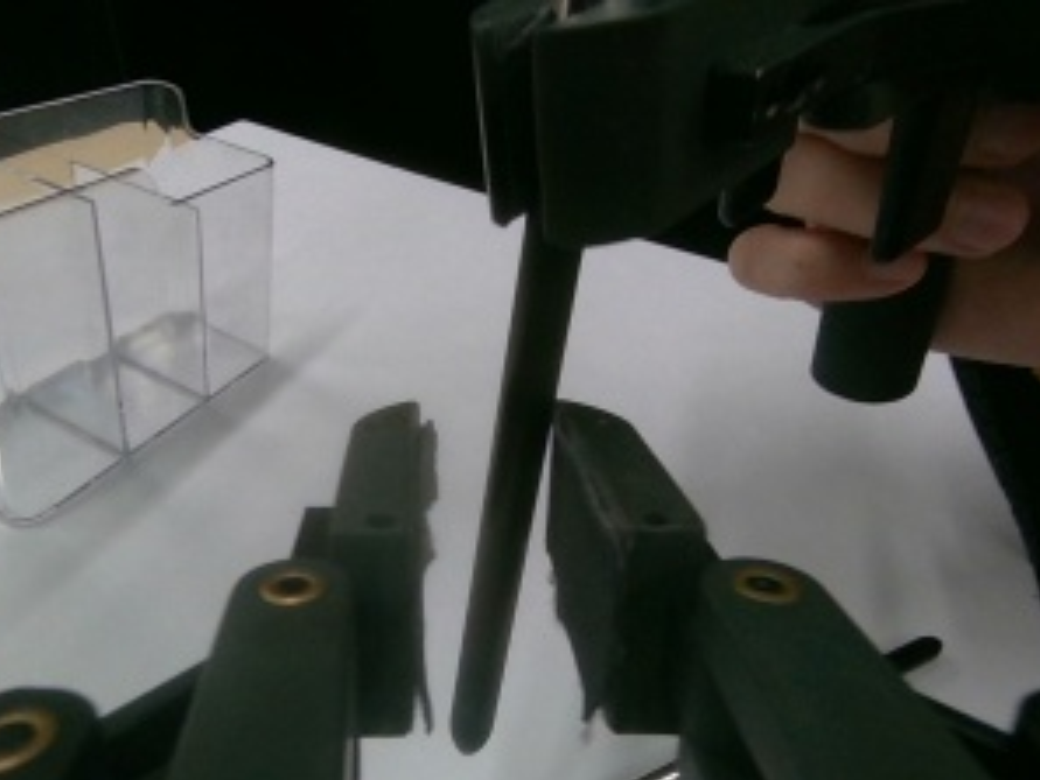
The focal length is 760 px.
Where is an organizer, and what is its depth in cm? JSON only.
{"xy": [43, 232], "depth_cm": 19.5}
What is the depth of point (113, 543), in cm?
23.6
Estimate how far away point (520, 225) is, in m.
0.467
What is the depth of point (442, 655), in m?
0.221
